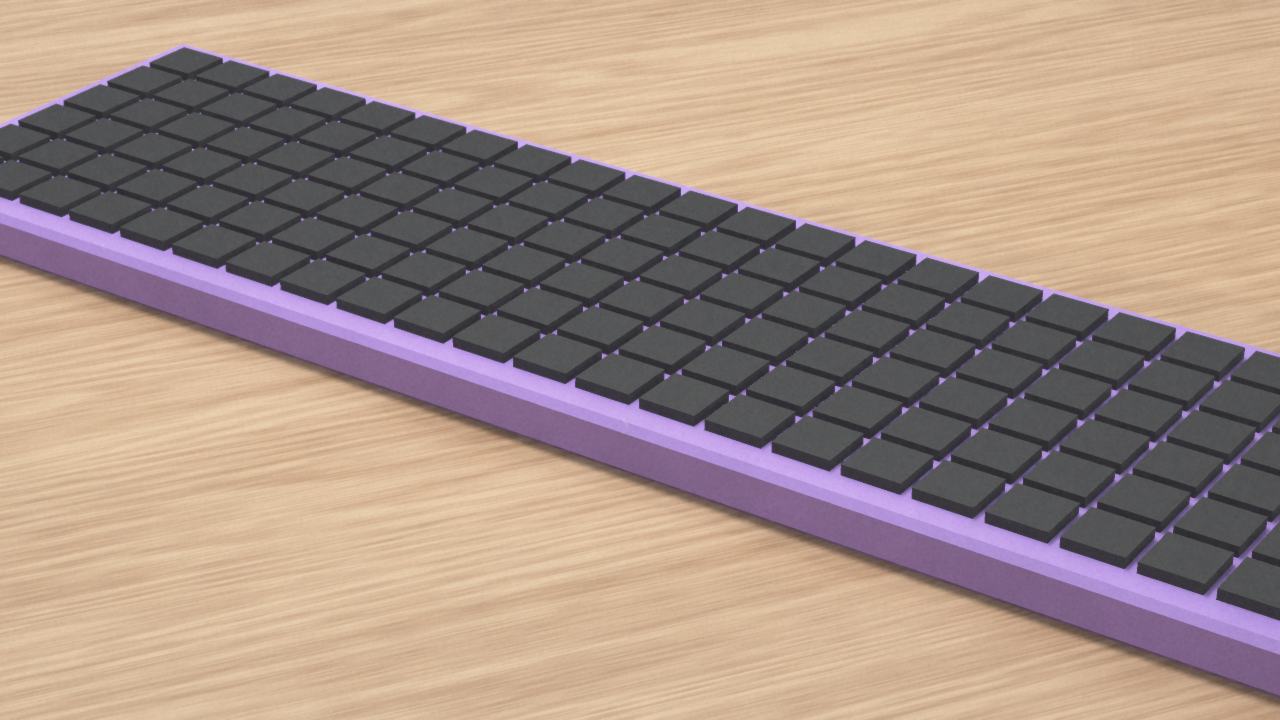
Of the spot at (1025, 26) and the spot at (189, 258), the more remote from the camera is the spot at (1025, 26).
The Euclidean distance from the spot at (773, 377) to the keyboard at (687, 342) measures 3 centimeters.
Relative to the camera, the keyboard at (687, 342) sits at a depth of 72 centimeters.
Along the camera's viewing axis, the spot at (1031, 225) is 83 centimeters out.
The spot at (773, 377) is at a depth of 71 centimeters.
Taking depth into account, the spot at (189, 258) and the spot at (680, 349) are 14 centimeters apart.
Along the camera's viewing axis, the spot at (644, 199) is 80 centimeters out.
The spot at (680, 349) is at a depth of 72 centimeters.
